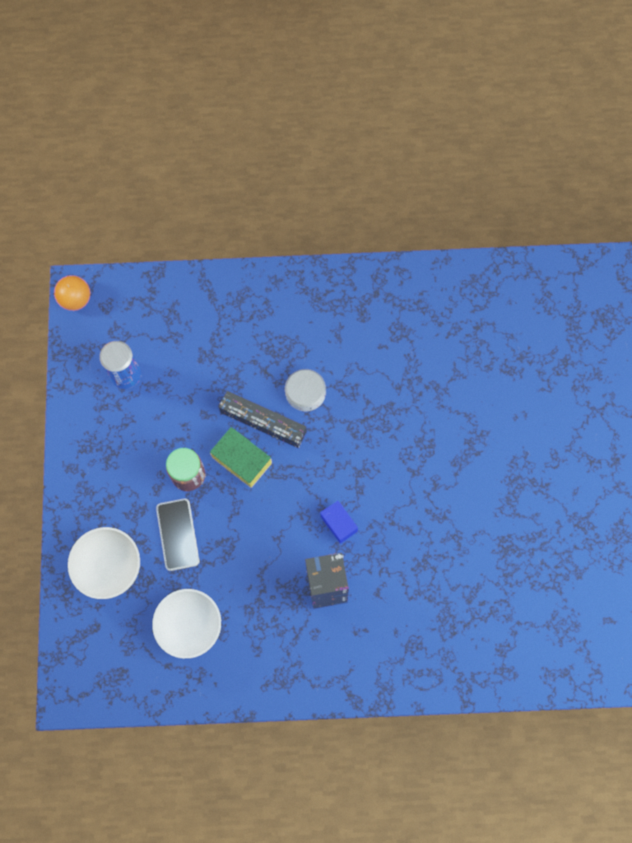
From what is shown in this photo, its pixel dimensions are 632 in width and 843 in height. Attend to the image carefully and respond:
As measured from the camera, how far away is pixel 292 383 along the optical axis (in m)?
2.37

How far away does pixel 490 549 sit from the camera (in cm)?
230.2

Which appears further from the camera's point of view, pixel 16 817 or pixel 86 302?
pixel 16 817

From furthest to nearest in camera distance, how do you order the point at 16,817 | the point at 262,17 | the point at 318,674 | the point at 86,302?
the point at 262,17
the point at 16,817
the point at 86,302
the point at 318,674

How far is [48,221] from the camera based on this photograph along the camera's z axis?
338.6 centimetres

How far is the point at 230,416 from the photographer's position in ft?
7.83

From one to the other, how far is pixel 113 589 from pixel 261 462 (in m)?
0.39

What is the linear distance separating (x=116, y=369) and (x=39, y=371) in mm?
1028

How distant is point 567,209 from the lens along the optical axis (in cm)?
337.3

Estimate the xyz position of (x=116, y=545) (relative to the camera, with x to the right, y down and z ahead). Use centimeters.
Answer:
(-40.8, 25.3, 230.4)

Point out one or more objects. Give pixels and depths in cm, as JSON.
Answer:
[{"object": "block", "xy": [339, 522], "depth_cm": 227.9}]

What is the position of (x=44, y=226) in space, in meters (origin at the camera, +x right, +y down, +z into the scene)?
(-0.813, -0.583, 3.381)

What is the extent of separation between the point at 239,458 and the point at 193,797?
107.8cm

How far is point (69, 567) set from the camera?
225.0 centimetres

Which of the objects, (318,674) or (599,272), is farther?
(599,272)

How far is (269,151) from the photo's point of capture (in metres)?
3.44

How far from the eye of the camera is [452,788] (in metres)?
2.90

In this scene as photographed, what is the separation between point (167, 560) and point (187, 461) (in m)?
0.21
